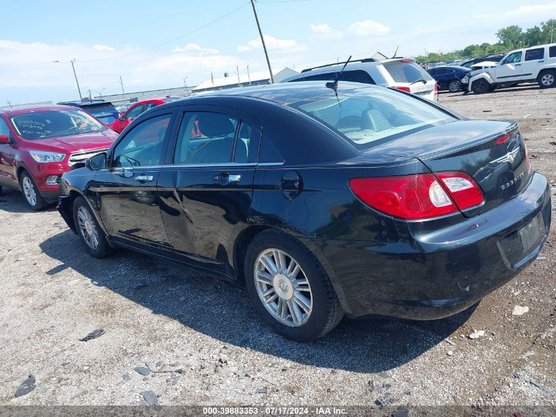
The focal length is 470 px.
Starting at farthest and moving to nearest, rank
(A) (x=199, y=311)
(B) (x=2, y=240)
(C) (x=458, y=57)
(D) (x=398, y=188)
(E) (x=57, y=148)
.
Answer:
1. (C) (x=458, y=57)
2. (E) (x=57, y=148)
3. (B) (x=2, y=240)
4. (A) (x=199, y=311)
5. (D) (x=398, y=188)

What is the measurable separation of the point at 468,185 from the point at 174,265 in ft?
8.67

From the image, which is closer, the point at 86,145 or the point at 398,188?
the point at 398,188

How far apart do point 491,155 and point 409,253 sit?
86cm

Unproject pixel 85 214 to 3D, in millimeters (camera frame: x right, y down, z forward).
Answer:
(-2211, 68, 5439)

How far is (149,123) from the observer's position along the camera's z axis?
14.4 ft

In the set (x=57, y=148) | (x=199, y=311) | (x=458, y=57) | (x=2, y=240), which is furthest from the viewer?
(x=458, y=57)

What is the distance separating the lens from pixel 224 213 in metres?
3.39

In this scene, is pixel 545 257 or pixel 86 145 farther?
pixel 86 145

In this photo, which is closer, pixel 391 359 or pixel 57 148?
pixel 391 359

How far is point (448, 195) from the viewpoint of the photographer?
258cm

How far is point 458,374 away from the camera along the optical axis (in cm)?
270

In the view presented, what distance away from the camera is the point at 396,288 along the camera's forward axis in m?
2.61

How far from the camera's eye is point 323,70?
36.4 feet

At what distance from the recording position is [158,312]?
3.98m

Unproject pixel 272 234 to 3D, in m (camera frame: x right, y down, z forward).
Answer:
(-0.04, 0.17, 3.06)

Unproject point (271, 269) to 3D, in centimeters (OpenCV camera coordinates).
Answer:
(-5, 42, 321)

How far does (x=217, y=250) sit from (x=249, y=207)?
2.00ft

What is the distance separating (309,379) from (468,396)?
0.89 metres

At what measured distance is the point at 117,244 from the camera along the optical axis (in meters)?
4.99

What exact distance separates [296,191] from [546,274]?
2200 millimetres

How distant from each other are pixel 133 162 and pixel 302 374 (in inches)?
104

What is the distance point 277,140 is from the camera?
3127 mm
